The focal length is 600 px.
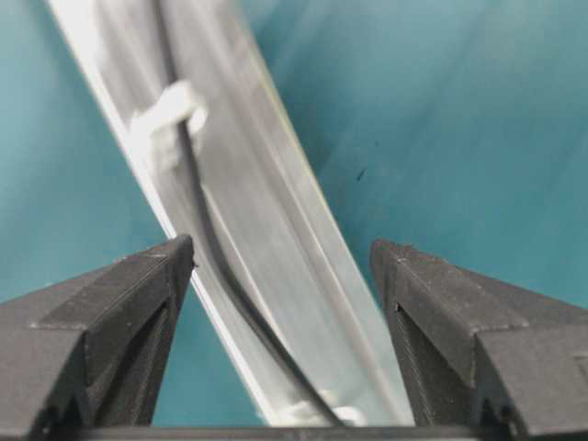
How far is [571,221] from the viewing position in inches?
11.42

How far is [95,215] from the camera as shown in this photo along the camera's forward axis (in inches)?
9.44

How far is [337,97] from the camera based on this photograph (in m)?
0.264

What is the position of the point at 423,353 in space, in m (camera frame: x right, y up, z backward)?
(0.028, -0.026, -0.126)

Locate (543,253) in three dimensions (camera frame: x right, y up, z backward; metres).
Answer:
(0.121, -0.012, -0.287)

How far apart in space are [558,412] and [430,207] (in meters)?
0.209

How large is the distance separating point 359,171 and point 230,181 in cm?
5.9

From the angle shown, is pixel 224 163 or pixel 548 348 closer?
pixel 548 348

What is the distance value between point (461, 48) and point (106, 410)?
236mm

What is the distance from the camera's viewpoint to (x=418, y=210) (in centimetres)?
27.2

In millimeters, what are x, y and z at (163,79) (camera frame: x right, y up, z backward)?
(-50, 58, -233)

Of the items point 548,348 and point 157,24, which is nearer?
point 548,348

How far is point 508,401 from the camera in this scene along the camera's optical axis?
0.072m

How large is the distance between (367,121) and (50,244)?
0.144 m

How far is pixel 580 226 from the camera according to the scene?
0.291 metres

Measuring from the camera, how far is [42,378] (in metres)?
0.072

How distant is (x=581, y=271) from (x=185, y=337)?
192 millimetres

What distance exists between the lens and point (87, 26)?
22.6 cm

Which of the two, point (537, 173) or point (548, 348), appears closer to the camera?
point (548, 348)

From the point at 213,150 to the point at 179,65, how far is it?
0.036 metres

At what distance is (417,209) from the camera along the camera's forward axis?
0.272 metres

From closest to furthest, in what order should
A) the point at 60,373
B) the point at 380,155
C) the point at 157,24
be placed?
the point at 60,373
the point at 157,24
the point at 380,155

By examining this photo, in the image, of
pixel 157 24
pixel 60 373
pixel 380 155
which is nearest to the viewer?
pixel 60 373
